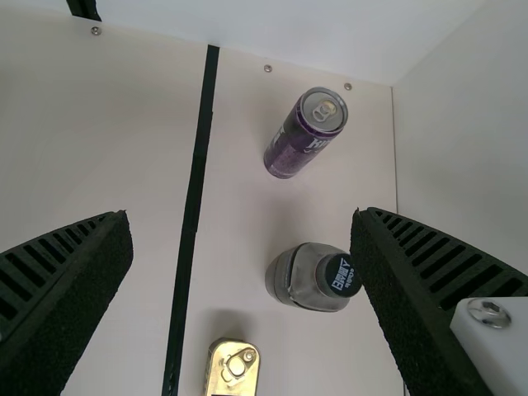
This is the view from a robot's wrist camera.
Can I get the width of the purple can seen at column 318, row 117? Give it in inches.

Around 2.1 inches across.

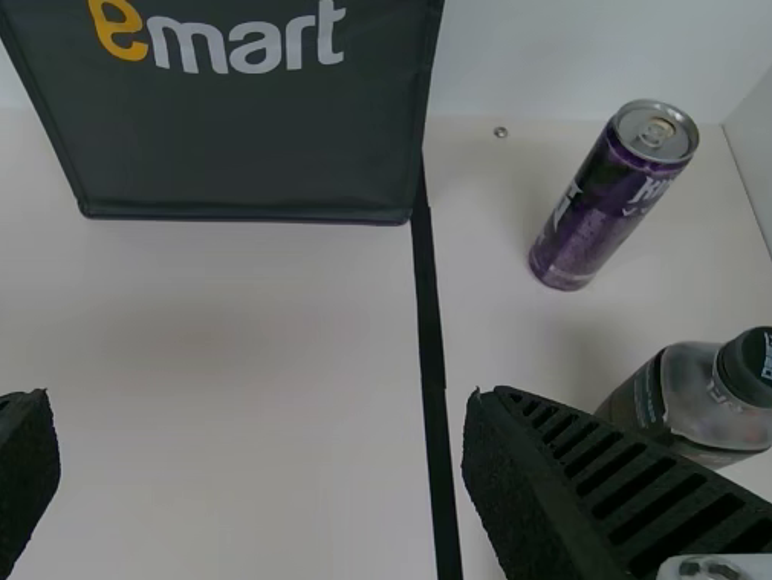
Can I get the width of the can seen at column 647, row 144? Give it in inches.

Around 2.2 inches across.

